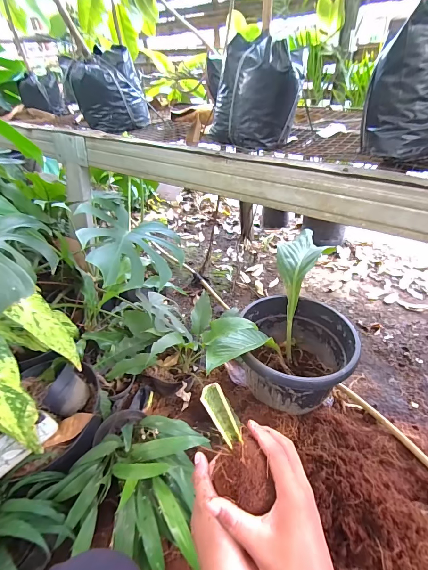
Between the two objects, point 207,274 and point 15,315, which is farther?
point 207,274

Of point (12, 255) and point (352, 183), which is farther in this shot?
point (12, 255)

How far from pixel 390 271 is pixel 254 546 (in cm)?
153.4

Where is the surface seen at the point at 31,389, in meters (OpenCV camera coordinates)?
(-0.487, 0.279, 0.823)

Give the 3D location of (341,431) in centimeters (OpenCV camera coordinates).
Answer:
(34.7, 40.0, 84.1)

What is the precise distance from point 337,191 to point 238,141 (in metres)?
0.287

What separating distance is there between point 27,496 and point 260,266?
4.091ft

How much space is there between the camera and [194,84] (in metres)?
1.476

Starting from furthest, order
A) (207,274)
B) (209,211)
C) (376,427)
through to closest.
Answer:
(209,211), (207,274), (376,427)

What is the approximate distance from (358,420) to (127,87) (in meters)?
1.130

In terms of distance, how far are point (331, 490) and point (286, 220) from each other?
5.186 ft

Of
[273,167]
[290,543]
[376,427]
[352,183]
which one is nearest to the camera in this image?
[290,543]

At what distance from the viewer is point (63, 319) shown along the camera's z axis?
87.0 cm

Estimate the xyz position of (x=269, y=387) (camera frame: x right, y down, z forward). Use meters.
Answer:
(0.147, 0.273, 0.819)

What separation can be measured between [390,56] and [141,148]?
0.491 m

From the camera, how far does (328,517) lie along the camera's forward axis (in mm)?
655

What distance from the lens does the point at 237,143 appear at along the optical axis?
689 millimetres

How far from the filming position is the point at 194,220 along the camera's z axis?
208.0 cm

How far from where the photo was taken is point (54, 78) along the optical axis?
3.928 ft

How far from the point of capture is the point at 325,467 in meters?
0.726

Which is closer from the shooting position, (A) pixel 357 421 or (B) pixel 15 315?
(B) pixel 15 315

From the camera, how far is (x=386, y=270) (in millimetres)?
1546

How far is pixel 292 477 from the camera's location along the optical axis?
0.313 m
